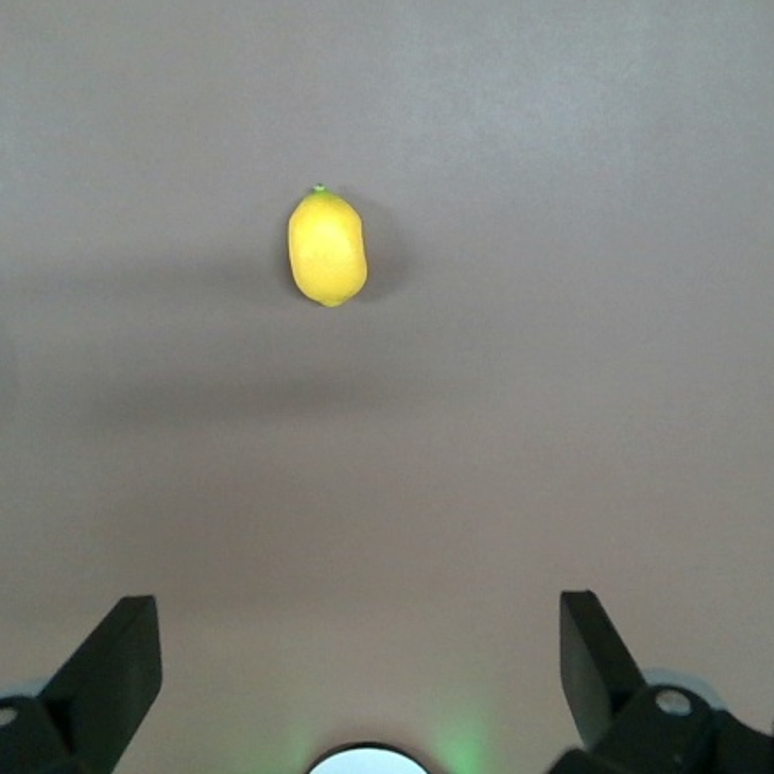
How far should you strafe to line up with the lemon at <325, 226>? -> Just about 4.5 cm left.
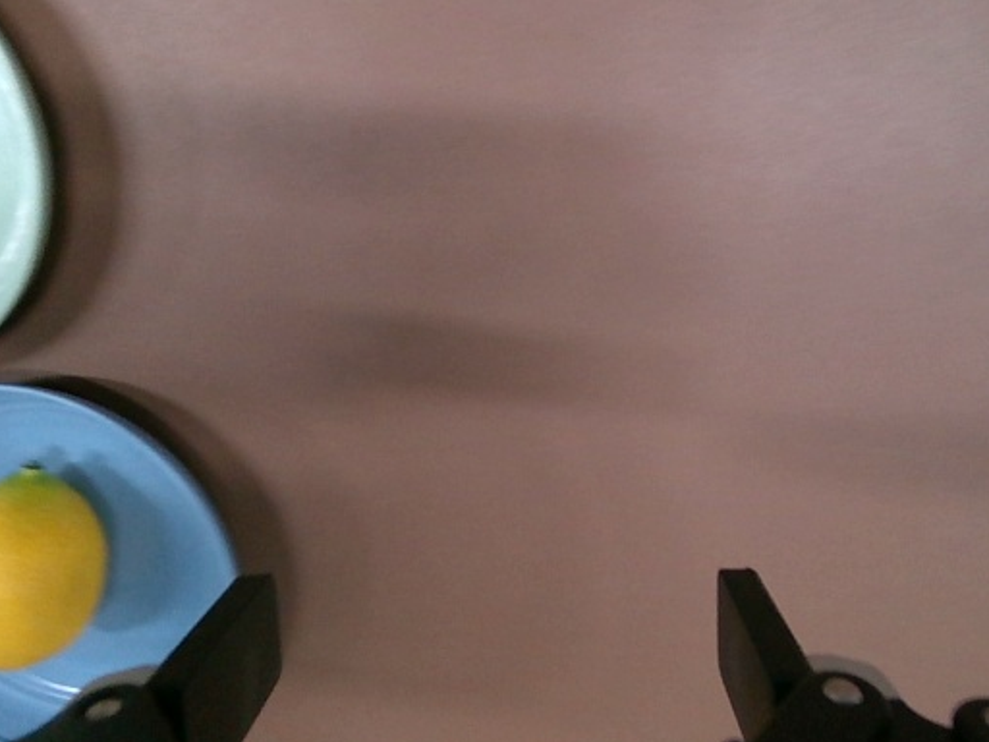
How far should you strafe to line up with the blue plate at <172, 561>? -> Just about 16.7 cm left.
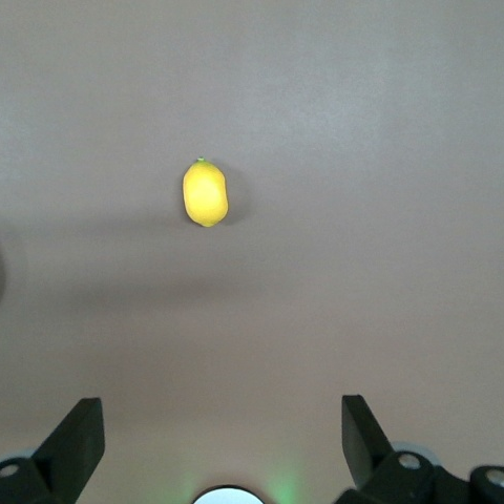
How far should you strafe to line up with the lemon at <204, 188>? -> Just about 4.5 cm left.
